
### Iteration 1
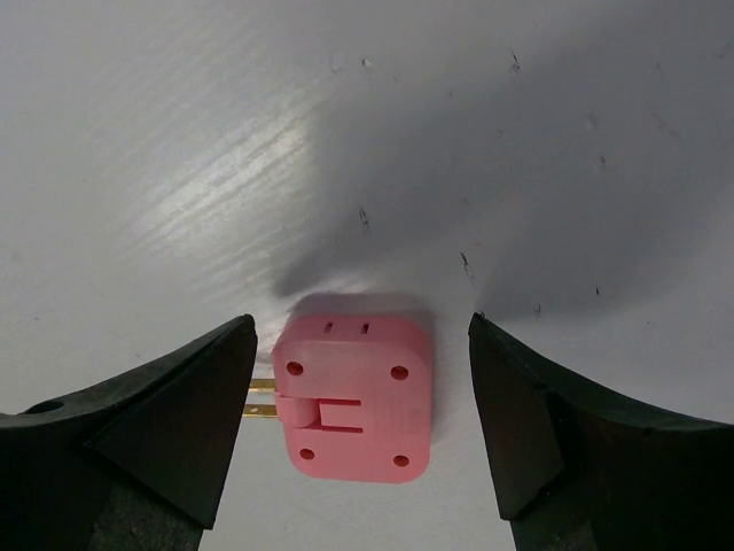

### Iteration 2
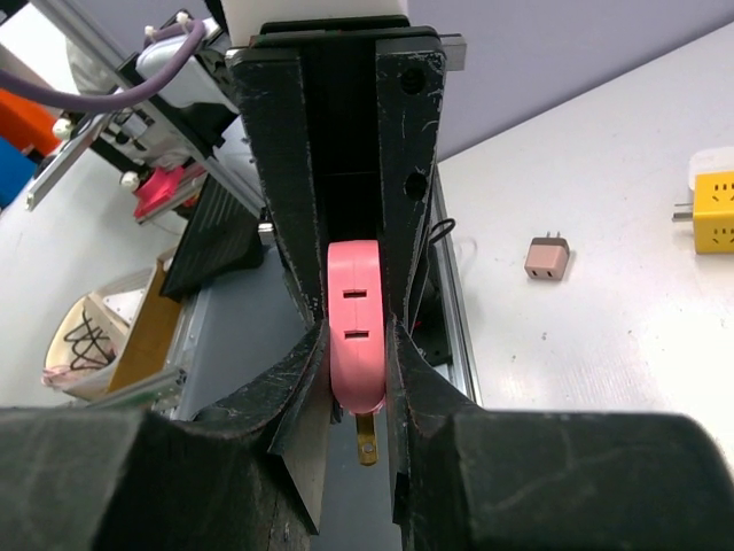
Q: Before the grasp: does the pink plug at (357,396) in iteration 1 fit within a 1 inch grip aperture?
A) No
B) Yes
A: A
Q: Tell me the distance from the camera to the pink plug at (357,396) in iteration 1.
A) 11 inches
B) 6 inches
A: B
